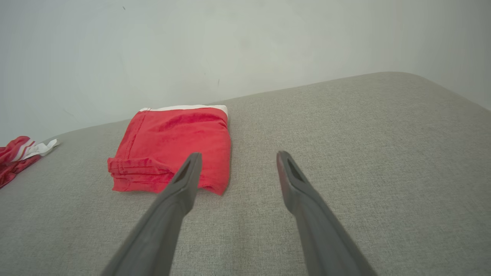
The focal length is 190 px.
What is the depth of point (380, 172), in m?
0.202
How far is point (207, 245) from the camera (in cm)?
18.4
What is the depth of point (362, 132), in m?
0.253
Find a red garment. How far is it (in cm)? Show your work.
Position in the image: (167, 134)
Opposite edges: (119, 146), (230, 150)
Size in pixels = √((230 − 119)² + (150 − 146)²) = 111 px
True size ≈ 16.3 cm
Distance from the camera = focal length × true size ÷ size in pixels = 190 × 16.3 ÷ 111 = 27.9 cm
